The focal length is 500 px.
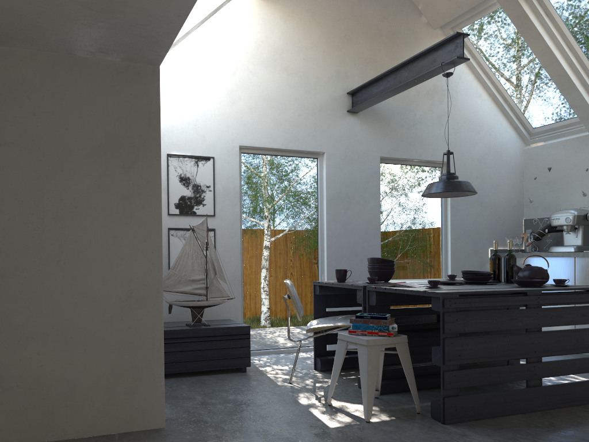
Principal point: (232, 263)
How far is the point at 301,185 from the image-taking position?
5.38 m

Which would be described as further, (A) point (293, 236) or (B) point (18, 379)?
(A) point (293, 236)

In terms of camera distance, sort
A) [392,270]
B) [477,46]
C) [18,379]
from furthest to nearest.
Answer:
1. [477,46]
2. [392,270]
3. [18,379]

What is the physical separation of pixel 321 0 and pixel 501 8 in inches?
74.7

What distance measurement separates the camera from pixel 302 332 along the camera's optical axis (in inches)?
212

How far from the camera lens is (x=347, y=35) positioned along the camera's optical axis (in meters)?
5.45

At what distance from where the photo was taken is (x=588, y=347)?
135 inches

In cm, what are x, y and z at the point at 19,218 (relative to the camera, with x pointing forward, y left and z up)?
(270, 114, 24)

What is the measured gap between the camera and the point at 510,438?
2.79m

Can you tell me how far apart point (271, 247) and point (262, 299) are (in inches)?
21.8

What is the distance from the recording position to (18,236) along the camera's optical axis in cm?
270

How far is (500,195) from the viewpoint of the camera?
6.20 metres

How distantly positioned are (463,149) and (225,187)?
3061 millimetres

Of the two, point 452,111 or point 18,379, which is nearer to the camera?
point 18,379

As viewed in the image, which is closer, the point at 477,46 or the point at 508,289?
the point at 508,289

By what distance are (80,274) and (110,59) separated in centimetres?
123

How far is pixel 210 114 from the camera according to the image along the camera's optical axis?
16.2 ft

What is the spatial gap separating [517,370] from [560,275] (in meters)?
2.76

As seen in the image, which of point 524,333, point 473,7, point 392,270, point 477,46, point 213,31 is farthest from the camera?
point 477,46

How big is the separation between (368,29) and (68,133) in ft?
13.5

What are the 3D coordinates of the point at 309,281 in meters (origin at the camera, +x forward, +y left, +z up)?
(5.41, -0.82, -0.19)

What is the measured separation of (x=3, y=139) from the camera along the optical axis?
2668mm

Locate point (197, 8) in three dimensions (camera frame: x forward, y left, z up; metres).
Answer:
(3.84, 0.25, 1.95)
